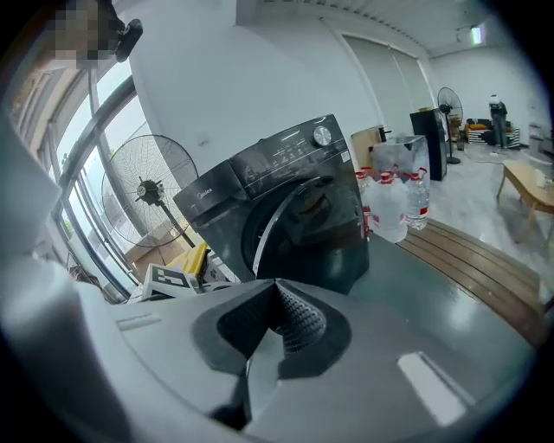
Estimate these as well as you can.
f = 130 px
I'd like the distance from the camera to the spot at pixel (328, 110). Answer: The spot at pixel (328, 110) is at a depth of 41.0 inches.
How far is the machine seen at (260, 186) from where the picture was taken? Answer: Looking through the camera, the machine seen at (260, 186) is about 14.7 inches away.
Which object, the spot at pixel (207, 211) or the spot at pixel (215, 163), has more distance to the camera? Answer: From the camera's viewpoint, the farther of the spot at pixel (207, 211) and the spot at pixel (215, 163) is the spot at pixel (215, 163).
